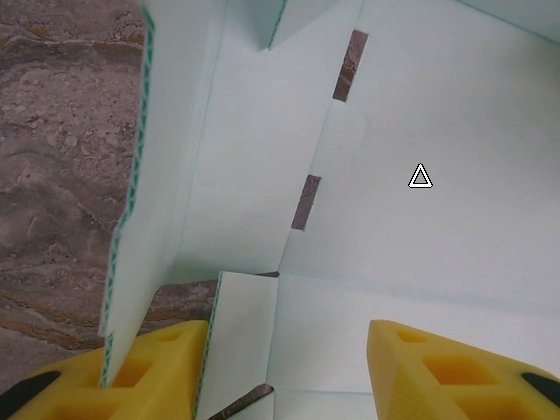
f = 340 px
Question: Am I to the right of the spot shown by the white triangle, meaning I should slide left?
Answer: Nope

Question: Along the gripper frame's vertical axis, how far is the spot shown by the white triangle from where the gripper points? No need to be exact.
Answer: 0.03 meters up.

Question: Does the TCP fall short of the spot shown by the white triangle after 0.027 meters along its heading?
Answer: Yep

